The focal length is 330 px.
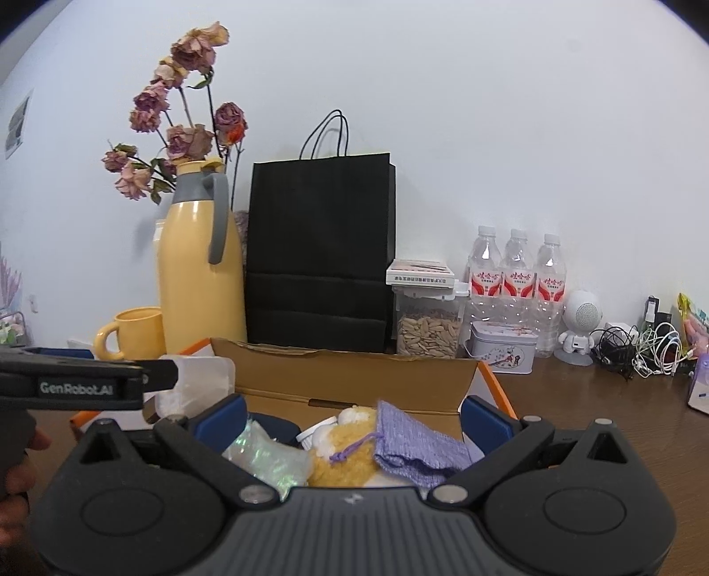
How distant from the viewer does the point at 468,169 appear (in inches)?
21.28

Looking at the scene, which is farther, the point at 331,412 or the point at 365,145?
the point at 365,145

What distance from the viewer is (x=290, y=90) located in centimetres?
56.3

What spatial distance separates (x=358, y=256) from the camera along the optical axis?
51.2 centimetres

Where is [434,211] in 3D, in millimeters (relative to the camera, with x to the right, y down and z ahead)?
(146, -200, 575)

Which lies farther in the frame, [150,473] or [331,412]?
[331,412]

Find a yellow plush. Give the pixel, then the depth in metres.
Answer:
(357,464), 0.184 metres

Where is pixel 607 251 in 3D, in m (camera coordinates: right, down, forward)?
(0.504, -0.136, 0.509)

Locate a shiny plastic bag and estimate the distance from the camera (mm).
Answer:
(270, 461), 164 mm

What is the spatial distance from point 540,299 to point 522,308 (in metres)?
0.039

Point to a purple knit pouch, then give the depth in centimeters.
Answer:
(417, 443), 19.0 centimeters

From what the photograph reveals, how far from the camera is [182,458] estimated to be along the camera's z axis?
6.6cm

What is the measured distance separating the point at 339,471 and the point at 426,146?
569 mm

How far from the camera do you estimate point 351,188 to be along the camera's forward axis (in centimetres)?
49.2

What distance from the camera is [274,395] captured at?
389 mm

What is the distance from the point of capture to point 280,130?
592 mm

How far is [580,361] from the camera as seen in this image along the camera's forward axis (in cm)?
50.6

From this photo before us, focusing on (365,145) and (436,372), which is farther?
(365,145)

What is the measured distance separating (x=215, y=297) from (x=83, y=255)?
2.702 ft

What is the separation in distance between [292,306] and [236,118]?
33.5cm
